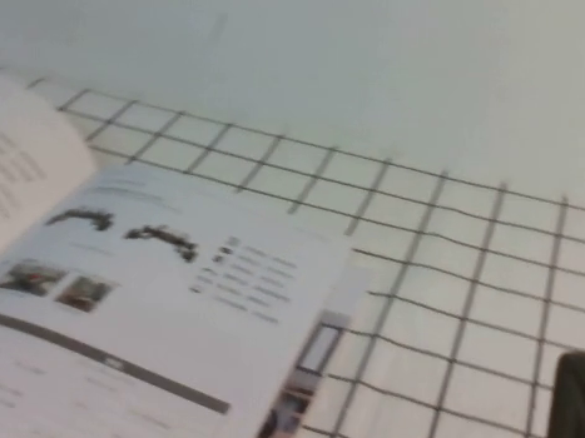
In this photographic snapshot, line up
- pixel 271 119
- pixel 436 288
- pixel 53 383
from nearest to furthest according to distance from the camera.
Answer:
pixel 53 383 < pixel 436 288 < pixel 271 119

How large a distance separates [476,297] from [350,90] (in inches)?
8.20

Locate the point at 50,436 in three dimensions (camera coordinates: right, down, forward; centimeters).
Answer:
(-11.6, 10.4, 37.1)

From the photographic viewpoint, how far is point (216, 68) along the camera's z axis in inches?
25.65

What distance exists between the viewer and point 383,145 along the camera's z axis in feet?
2.098

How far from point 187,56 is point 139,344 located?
310 mm

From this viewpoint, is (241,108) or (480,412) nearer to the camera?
(480,412)

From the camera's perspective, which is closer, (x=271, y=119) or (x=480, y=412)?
(x=480, y=412)

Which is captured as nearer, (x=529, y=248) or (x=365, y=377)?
(x=365, y=377)

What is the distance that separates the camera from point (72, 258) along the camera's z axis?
1.562ft

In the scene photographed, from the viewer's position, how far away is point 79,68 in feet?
2.300

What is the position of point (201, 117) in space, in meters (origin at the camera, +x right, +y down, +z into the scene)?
(-0.082, -0.092, 0.680)

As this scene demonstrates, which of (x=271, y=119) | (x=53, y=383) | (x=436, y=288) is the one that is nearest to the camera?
(x=53, y=383)

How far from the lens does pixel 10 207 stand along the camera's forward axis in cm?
51.2

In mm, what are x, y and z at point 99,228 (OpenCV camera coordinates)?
(-127, 6, 504)

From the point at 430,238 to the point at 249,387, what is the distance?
0.657 ft

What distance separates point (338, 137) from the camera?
649mm

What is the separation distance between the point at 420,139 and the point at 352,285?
0.572ft

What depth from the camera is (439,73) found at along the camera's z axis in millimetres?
585

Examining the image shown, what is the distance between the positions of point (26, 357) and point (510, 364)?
0.276 meters

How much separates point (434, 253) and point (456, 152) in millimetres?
115

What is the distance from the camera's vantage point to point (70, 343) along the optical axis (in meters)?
0.419

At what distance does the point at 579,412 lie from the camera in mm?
102
